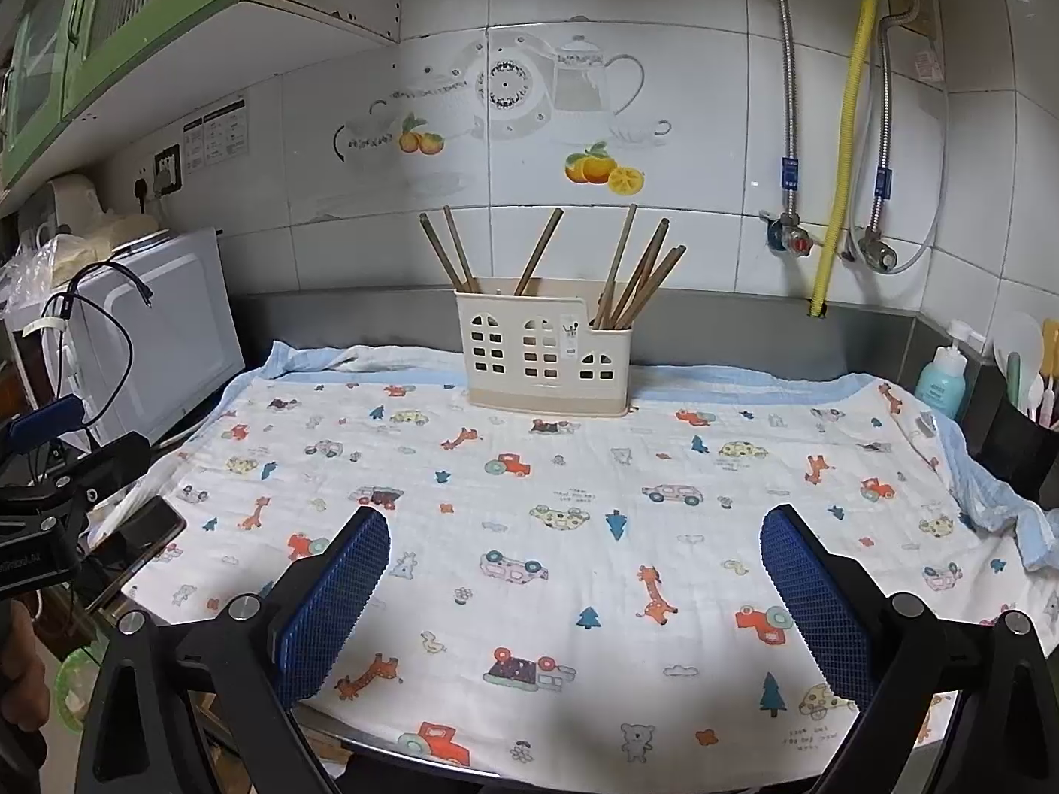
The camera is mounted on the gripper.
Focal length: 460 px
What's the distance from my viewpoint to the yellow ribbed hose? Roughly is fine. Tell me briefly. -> Looks like 50 cm.
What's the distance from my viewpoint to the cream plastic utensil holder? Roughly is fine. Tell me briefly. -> Looks like 50 cm.
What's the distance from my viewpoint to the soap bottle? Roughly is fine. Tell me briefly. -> Looks like 44 cm.
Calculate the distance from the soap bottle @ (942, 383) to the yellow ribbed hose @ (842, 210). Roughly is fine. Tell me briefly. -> About 26 cm.
